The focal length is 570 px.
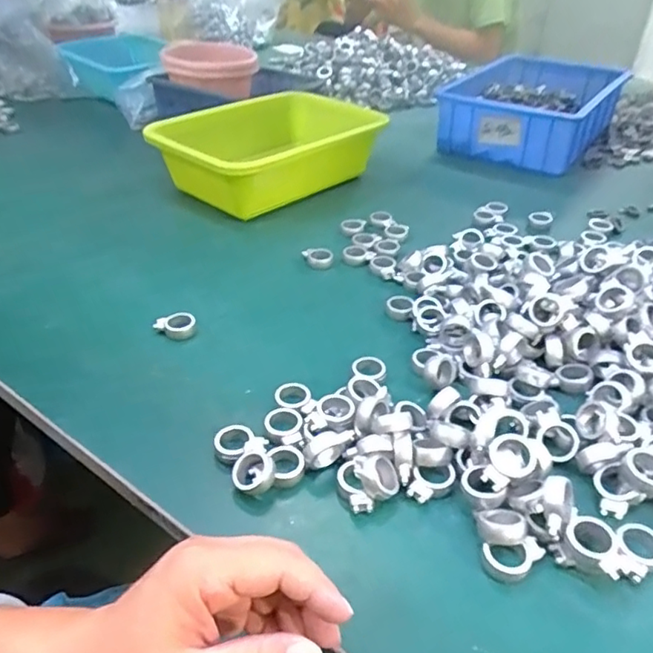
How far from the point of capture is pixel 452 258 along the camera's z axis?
573 mm

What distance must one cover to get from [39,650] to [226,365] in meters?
0.229

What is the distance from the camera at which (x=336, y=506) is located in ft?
1.121

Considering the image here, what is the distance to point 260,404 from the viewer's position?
1.308 feet

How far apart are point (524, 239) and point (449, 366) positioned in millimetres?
256

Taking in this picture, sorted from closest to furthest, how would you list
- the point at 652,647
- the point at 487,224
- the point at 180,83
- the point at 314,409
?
the point at 652,647
the point at 314,409
the point at 487,224
the point at 180,83

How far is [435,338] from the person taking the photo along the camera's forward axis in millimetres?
464

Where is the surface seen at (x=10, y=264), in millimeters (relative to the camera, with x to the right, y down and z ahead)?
(-314, -62, 567)

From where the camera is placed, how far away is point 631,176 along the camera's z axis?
776mm

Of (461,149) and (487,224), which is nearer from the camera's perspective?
(487,224)

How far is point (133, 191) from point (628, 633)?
62.9cm

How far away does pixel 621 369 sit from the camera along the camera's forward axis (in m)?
0.408

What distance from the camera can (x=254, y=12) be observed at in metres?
1.481

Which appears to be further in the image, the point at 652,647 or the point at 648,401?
the point at 648,401

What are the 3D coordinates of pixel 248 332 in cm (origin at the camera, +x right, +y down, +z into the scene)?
(-6.6, 0.5, 48.3)

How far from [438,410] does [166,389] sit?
0.636 feet

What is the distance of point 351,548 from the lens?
1.059 ft

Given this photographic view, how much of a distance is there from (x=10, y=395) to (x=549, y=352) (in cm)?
40.3

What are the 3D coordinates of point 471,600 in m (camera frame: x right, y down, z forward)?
(0.075, 0.142, 0.296)

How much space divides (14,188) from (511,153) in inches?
25.68

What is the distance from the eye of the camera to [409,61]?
1.092 m

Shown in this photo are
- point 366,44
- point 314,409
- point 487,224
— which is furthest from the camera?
point 366,44

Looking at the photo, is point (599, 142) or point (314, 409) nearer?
point (314, 409)
